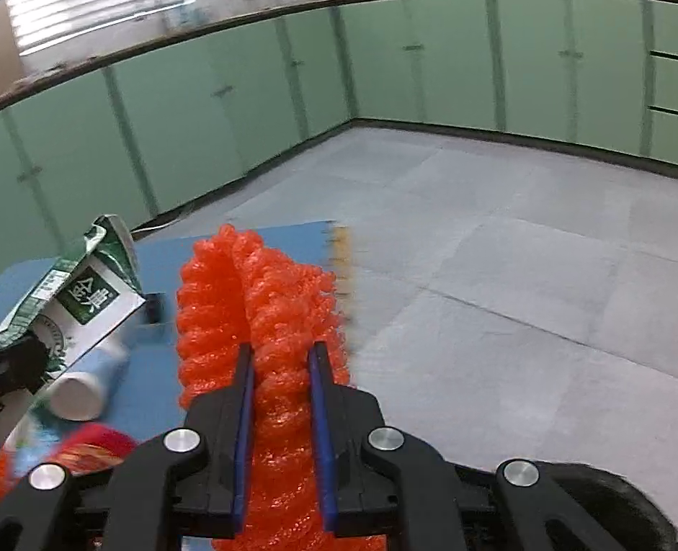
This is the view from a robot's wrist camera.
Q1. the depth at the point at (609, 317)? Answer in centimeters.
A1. About 99.7 centimeters.

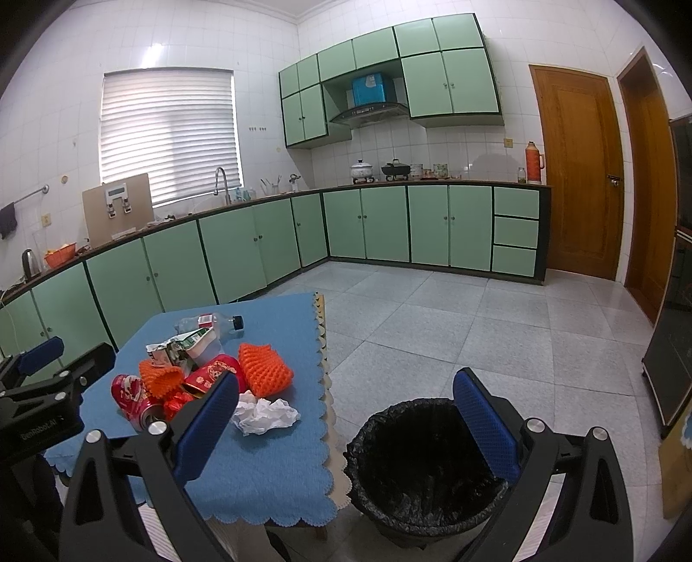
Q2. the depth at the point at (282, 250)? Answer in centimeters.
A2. About 229.8 centimeters.

